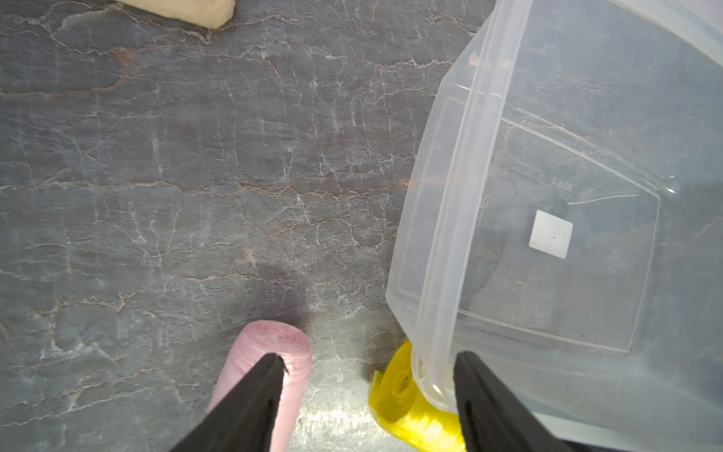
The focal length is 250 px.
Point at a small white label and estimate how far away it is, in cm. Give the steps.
Position in the image: (551, 236)
Opposite edges: (544, 252), (557, 217)
Apparent size = sqrt((557 - 544)**2 + (252 - 217)**2) = 37 px
True size ~ 3.1 cm
Depth = focal length * true size / apparent size = 250 * 3.1 / 37 = 20.9 cm
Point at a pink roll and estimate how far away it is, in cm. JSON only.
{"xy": [267, 336], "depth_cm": 14.0}
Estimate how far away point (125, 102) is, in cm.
15.2
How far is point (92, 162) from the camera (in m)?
0.149
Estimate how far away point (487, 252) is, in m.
0.207
